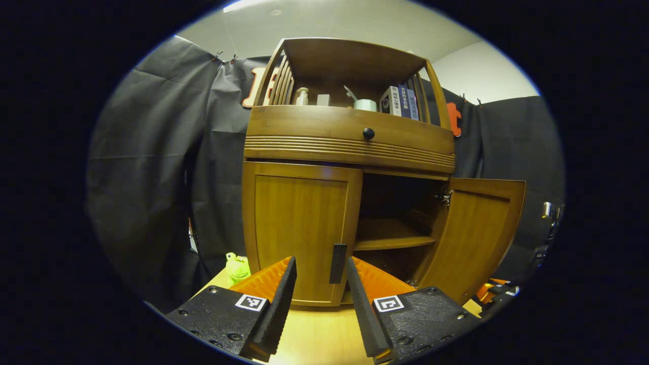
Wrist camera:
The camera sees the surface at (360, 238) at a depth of 411 millimetres.
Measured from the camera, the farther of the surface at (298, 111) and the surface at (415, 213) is the surface at (415, 213).
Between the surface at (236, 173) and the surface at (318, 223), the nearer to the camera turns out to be the surface at (318, 223).
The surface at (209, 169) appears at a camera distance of 606 millimetres.
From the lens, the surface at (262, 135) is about 331 millimetres away.
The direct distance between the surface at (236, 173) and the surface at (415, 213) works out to 778 millimetres.
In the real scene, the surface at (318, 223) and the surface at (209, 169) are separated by 603 millimetres, point to point.
